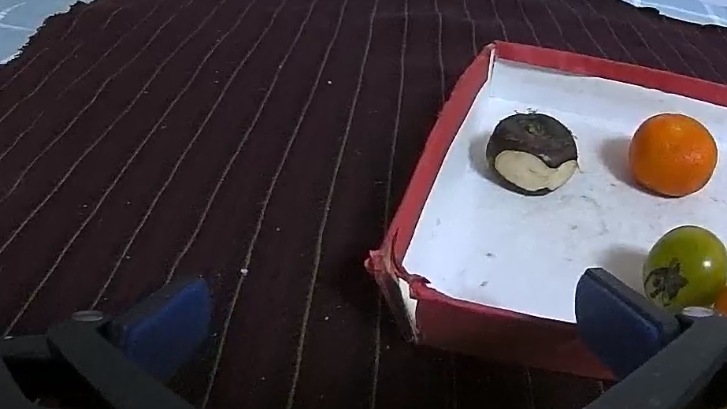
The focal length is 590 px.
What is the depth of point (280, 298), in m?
0.196
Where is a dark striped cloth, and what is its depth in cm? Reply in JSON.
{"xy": [147, 117], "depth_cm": 29.4}
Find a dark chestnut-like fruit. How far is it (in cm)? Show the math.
Position in the image: (531, 154)
Opposite edges: (498, 122), (565, 182)
Span in the image = √((565 - 498)² + (182 - 122)²) = 90 px
Actual span ≈ 4.1 cm
Distance from the camera = focal length × actual span / span in the image = 590 × 4.1 / 90 = 26.9 cm
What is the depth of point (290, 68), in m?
0.357
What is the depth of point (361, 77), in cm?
35.1
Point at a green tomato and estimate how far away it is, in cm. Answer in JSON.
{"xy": [687, 267], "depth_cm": 18.2}
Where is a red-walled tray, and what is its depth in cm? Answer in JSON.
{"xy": [454, 109], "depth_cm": 26.5}
